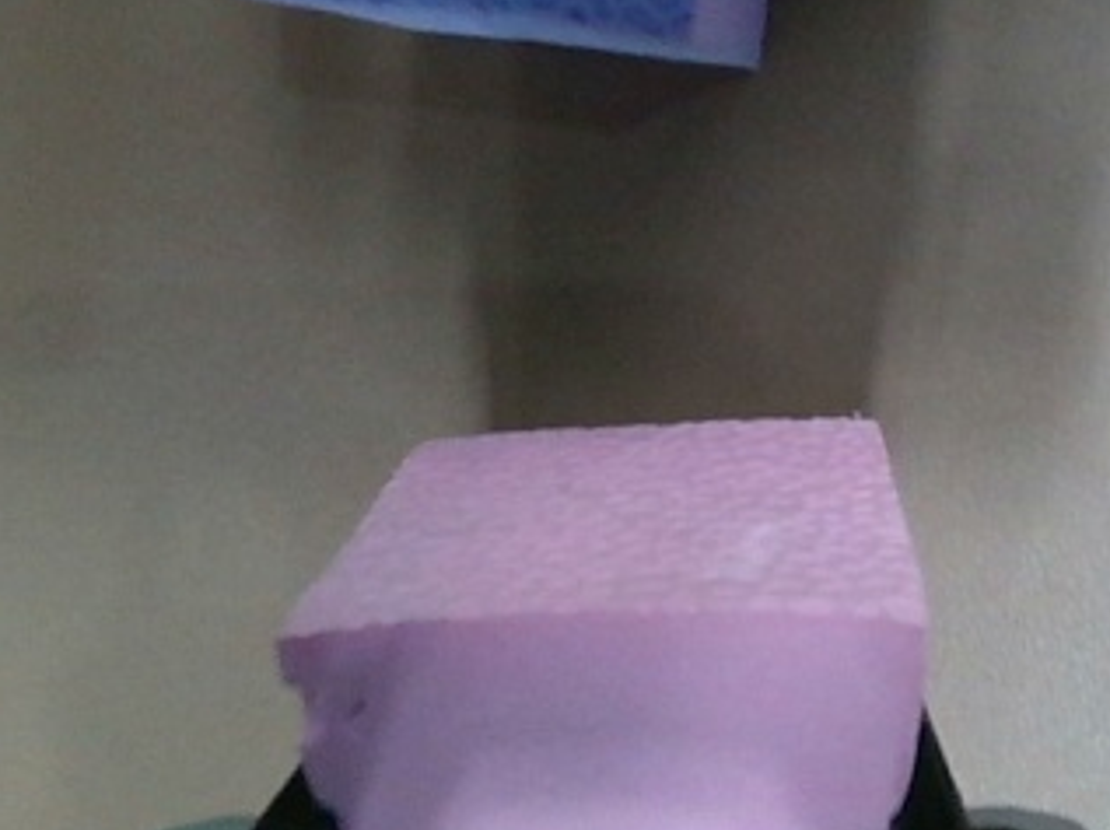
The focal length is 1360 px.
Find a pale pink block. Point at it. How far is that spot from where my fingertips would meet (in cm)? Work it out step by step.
Where the fingertips would meet: pixel (637, 730), depth: about 16.4 cm
Pale pink block: pixel (604, 667), depth: about 12.6 cm
Ahead = object depth - fingertip depth = 12.6 - 16.4 = -3.8 cm
Right of the fingertips: about -0.1 cm
Down from the fingertips: about -2.0 cm
Straight-line distance = sqrt(ahead^2 + right^2 + down^2) = sqrt((-3.8)^2 + (-0.1)^2 + (-2.0)^2) = 4.3 cm
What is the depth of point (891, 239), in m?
0.209
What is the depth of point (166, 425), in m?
0.234
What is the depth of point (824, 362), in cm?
21.2
